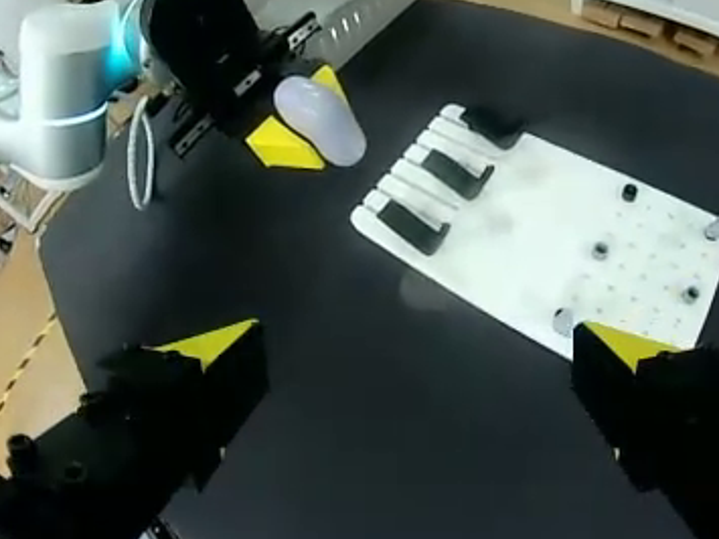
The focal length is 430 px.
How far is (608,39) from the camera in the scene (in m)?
0.371

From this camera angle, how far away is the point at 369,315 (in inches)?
13.49

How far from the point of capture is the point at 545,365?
10.91 inches

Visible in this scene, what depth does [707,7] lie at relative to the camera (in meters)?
0.927

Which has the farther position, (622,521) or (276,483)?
(276,483)

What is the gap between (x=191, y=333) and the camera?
395 millimetres

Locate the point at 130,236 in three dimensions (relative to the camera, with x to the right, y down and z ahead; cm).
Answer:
(-29.2, -2.7, 48.9)

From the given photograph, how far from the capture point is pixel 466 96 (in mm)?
403

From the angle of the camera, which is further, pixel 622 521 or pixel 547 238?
pixel 547 238

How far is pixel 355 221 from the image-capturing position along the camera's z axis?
378mm

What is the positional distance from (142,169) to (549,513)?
59.9 centimetres

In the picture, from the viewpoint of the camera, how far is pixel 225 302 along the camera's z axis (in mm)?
396

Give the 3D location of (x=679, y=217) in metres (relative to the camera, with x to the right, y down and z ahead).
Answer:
(0.250, -0.030, 0.269)

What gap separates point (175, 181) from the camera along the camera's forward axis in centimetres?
50.0

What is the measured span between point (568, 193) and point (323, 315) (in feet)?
0.739

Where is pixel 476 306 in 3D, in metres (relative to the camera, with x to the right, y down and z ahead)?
(0.086, 0.030, 0.313)

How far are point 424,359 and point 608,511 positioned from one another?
17.7 cm

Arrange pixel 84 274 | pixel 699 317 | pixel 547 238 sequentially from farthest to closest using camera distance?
pixel 84 274 → pixel 547 238 → pixel 699 317

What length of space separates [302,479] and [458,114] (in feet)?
1.161

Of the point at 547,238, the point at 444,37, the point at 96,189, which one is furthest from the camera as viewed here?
the point at 96,189

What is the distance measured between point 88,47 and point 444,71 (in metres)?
0.366

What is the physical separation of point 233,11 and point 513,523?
38.9 centimetres

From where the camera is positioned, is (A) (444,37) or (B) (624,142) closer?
(B) (624,142)
